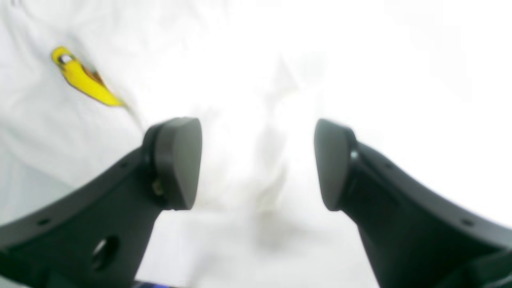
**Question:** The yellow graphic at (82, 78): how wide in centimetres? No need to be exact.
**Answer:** 2 cm

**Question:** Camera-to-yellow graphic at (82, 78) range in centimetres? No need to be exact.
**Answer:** 19 cm

